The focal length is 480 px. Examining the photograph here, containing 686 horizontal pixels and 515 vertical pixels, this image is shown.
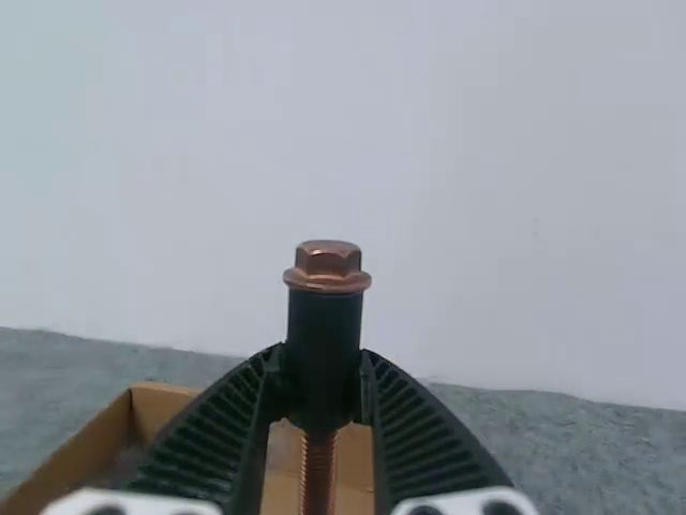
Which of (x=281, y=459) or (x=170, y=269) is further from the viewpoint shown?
(x=170, y=269)

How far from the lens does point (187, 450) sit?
0.279 ft

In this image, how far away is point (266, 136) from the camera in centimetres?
36.8

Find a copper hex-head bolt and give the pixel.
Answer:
[327,267]

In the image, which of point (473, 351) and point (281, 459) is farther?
point (473, 351)

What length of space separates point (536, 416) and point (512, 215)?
15.0 centimetres

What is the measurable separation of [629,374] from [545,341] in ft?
0.24

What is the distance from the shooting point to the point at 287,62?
1.156ft

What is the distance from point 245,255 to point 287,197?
6.0 cm

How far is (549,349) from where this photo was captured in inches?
15.41

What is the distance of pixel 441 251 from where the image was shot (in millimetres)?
380

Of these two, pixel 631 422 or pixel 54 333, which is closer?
pixel 631 422

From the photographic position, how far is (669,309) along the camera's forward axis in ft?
1.22

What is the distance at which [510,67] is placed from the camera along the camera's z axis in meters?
0.34

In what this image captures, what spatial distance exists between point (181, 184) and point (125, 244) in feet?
0.23

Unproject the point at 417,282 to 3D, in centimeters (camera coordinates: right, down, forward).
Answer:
(5.2, 2.0, 38.8)

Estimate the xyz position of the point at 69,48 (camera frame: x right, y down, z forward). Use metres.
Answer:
(-0.215, -0.158, 0.364)

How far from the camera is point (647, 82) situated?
0.33 metres

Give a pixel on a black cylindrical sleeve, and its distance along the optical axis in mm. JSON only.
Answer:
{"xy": [324, 343], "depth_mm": 111}
